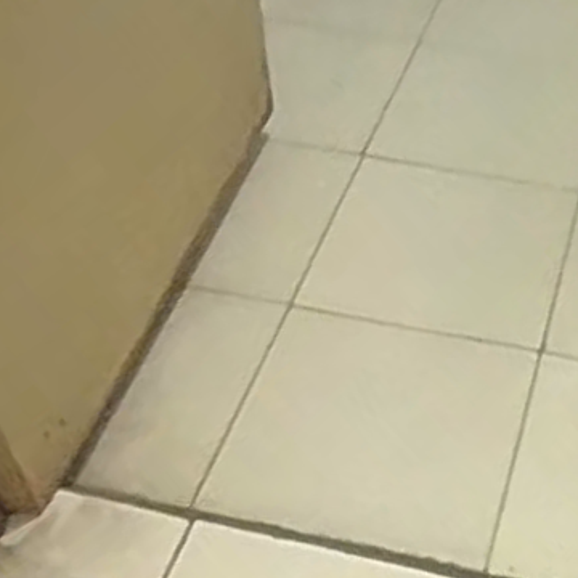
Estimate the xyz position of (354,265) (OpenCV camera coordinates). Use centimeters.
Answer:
(8.1, -2.8, 128.6)

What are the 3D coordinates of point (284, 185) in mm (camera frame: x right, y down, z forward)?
(-3, -135, 1396)

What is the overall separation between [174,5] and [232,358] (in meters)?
0.377

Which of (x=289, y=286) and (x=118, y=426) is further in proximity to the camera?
(x=289, y=286)

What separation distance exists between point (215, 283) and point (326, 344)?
16.7 cm

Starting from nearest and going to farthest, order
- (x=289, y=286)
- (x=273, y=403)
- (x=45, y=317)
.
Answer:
1. (x=45, y=317)
2. (x=273, y=403)
3. (x=289, y=286)

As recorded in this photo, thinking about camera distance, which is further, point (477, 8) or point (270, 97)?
point (477, 8)

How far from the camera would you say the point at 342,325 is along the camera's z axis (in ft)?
4.003

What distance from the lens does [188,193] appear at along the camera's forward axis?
119.1 centimetres

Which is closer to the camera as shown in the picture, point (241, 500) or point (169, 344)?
point (241, 500)

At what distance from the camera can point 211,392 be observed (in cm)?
114.2

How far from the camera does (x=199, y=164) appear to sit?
1199 millimetres

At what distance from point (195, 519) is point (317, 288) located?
0.383 m

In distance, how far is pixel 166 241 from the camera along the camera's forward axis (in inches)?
46.18

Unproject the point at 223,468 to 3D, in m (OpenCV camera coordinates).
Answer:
(-0.066, 0.186, 1.082)

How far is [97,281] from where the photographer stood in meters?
1.070

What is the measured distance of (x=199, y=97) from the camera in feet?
3.835

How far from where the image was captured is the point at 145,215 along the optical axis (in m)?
1.134

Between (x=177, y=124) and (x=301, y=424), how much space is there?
34.5 cm

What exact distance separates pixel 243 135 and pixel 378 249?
8.30 inches

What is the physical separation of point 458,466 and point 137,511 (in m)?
0.321

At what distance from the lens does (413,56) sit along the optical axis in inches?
62.42

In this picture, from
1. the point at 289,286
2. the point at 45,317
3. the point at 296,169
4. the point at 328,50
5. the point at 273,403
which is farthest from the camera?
the point at 328,50
